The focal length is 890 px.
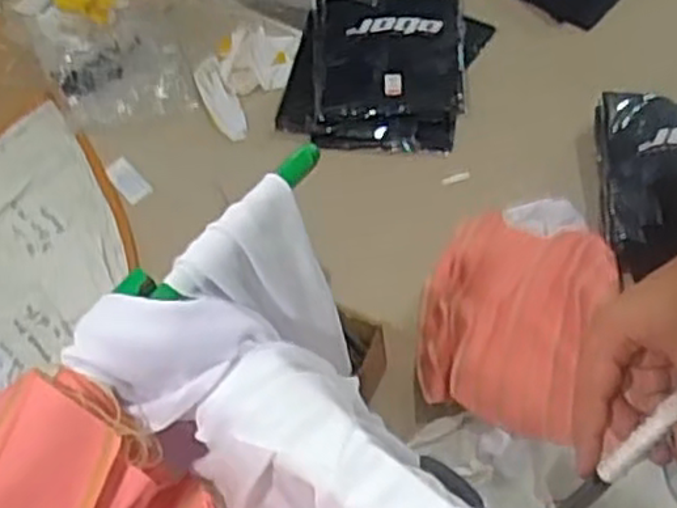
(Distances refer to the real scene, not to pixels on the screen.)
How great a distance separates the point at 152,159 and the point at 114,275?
0.257 meters

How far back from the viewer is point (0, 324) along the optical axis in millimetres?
1606

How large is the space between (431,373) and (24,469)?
3.179ft

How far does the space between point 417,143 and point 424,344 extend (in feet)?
1.328

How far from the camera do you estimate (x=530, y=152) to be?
1787 mm

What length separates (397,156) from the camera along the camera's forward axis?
67.54 inches

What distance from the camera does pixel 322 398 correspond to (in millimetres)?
620

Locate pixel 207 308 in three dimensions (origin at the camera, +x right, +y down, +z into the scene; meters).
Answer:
(-0.090, 0.037, 0.608)

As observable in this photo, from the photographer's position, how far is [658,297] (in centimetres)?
49.1

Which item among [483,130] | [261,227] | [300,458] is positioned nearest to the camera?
[300,458]

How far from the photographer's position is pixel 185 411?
623 millimetres

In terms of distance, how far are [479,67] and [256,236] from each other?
1262 mm

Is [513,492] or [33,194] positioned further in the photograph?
[33,194]

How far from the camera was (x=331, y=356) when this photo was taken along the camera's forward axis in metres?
0.832

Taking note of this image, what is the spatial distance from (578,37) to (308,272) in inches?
52.08

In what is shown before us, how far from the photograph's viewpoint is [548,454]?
139.5cm

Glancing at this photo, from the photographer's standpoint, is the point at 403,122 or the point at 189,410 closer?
the point at 189,410

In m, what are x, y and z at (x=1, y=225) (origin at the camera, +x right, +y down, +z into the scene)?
(-0.645, -0.054, 1.675)

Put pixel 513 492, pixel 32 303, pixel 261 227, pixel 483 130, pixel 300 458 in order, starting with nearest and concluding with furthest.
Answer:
pixel 300 458 → pixel 261 227 → pixel 513 492 → pixel 32 303 → pixel 483 130

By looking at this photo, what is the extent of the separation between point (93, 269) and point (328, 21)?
0.702m

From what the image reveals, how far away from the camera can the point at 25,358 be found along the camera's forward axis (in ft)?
5.045

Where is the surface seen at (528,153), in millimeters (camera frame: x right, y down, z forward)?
(378, -200, 1789)

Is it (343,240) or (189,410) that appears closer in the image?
(189,410)
